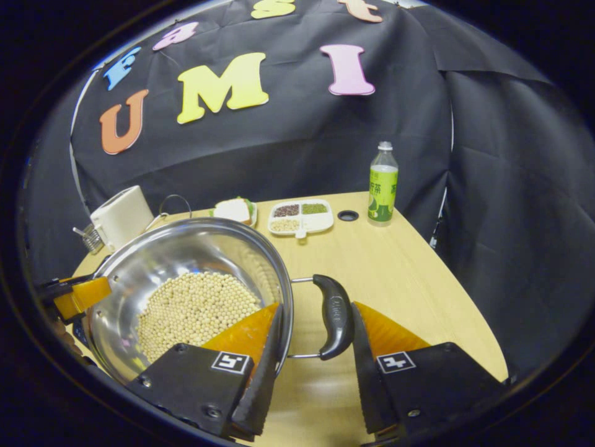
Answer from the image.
Question: Can you measure the surface at (435, 118) to the surface at (199, 319)?
Answer: roughly 102.5 cm

Question: For the log: distance between the surface at (324, 230) and the surface at (392, 356)?
Answer: About 40.8 cm.

Question: Could you check if the surface at (392, 356) is closer to the camera than 10 cm? Write 1 for yes and 0 for no.
Answer: 1

Question: What's the z-distance of the surface at (199, 319) from the camera?
Answer: Somewhere near 18.5 cm.

Question: If I'm looking through this camera, how far away is the surface at (279, 216)?
Answer: I'd say 53.4 cm.

